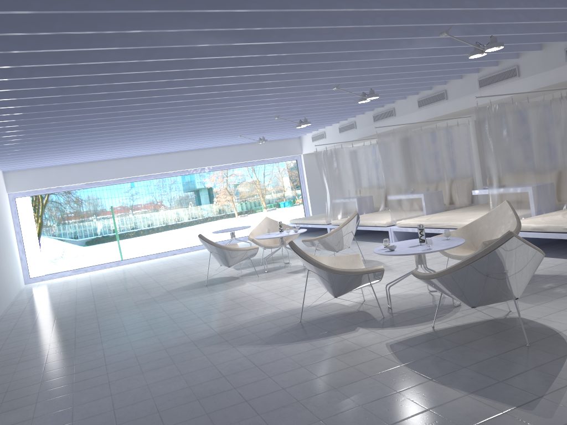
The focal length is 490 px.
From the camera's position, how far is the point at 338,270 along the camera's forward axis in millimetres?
4137

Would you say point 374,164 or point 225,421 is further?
point 374,164

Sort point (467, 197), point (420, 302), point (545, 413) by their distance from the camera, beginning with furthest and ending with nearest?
1. point (467, 197)
2. point (420, 302)
3. point (545, 413)

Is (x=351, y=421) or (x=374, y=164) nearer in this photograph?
(x=351, y=421)

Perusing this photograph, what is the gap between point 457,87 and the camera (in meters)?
7.65

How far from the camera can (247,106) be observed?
7.29 metres

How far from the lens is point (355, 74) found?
598 centimetres

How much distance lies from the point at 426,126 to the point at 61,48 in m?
7.87

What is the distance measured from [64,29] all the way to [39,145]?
17.3ft

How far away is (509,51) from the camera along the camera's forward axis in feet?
19.8

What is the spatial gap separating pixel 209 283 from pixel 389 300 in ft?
11.4

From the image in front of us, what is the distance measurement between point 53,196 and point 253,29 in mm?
10381

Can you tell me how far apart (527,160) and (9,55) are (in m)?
5.84

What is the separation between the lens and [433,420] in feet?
8.03

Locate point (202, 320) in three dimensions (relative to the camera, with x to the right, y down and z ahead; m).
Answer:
(-0.85, 1.14, 5.15)

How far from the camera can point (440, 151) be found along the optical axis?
28.2 feet

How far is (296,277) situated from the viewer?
670cm

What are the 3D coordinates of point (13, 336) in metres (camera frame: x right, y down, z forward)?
(-3.19, 1.47, 5.79)

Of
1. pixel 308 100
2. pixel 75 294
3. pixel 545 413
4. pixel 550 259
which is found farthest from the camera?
pixel 75 294

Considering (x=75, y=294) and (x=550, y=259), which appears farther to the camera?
(x=75, y=294)

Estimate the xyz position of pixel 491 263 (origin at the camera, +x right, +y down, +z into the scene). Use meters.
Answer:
(1.38, 0.33, 3.25)

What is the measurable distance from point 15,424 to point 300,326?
7.45 feet

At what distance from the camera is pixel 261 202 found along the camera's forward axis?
1450cm
